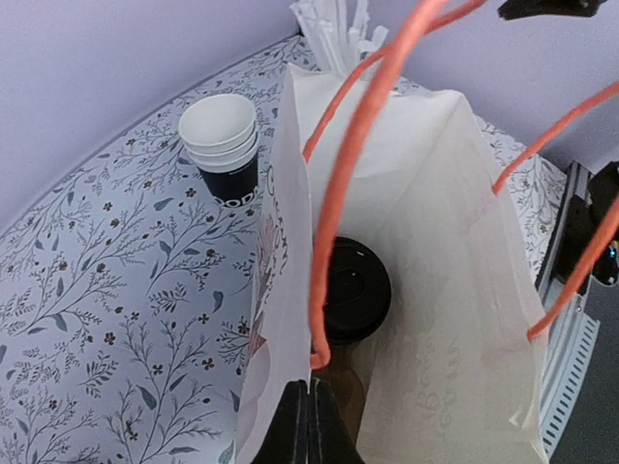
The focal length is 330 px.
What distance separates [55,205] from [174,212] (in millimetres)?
245

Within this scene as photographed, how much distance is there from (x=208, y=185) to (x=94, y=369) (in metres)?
0.277

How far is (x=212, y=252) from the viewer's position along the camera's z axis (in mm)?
411

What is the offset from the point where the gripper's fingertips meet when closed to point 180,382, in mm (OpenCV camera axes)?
(-141, 121, 228)

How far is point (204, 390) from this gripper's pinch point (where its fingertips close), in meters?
0.282

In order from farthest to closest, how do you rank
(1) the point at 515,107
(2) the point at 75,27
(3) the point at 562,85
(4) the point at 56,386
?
(1) the point at 515,107, (3) the point at 562,85, (2) the point at 75,27, (4) the point at 56,386

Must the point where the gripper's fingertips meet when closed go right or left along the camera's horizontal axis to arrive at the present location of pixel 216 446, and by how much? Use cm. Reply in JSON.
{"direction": "left", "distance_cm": 9.6}

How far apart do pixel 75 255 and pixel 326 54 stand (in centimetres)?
44.6

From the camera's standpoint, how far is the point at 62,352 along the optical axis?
328mm

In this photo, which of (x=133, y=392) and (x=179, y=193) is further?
(x=179, y=193)

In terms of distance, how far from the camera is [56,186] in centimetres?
47.8

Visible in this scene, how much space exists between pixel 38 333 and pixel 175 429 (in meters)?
0.247

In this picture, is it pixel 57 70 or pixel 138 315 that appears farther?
pixel 57 70

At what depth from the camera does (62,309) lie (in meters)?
0.359

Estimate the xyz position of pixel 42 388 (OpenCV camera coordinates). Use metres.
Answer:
(-0.346, 0.210, 0.298)

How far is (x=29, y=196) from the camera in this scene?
0.460m

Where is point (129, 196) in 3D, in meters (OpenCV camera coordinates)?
(-0.276, -0.048, 0.462)

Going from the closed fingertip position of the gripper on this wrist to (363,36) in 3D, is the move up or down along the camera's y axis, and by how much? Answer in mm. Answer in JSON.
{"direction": "up", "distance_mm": 279}

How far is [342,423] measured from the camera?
68mm

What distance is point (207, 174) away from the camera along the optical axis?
0.370 m

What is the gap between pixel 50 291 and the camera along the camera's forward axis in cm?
37.2

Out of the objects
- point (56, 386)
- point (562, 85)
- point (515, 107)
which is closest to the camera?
point (56, 386)

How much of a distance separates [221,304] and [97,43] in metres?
0.476

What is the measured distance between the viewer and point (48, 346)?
330 mm

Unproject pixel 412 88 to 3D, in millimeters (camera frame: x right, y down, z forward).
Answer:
(218, -287, 616)

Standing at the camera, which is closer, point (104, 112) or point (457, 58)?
point (104, 112)

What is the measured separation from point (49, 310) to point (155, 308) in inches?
6.94
